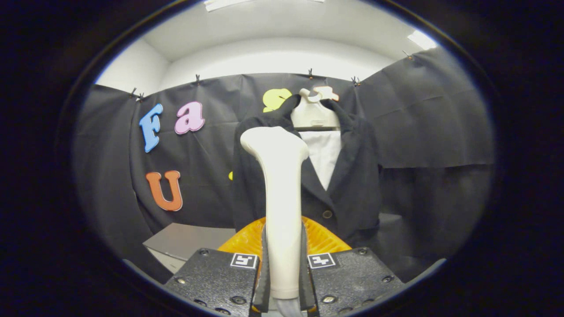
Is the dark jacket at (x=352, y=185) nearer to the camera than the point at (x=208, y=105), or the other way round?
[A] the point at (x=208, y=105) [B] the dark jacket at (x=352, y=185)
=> [B]
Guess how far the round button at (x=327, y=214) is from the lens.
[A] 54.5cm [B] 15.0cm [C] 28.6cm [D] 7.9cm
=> [C]
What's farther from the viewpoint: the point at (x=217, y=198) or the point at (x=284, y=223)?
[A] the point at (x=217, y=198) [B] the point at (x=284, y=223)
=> [A]
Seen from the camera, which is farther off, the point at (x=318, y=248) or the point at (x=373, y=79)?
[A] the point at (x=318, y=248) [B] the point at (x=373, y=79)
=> [B]
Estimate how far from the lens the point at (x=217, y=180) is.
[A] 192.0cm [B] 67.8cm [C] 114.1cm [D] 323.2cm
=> [B]
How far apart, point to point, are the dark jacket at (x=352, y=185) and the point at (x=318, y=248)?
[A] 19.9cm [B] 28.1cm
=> [B]
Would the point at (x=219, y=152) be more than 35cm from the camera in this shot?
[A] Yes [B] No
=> [A]
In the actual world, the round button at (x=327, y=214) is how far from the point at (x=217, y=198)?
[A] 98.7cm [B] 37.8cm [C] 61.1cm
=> [C]
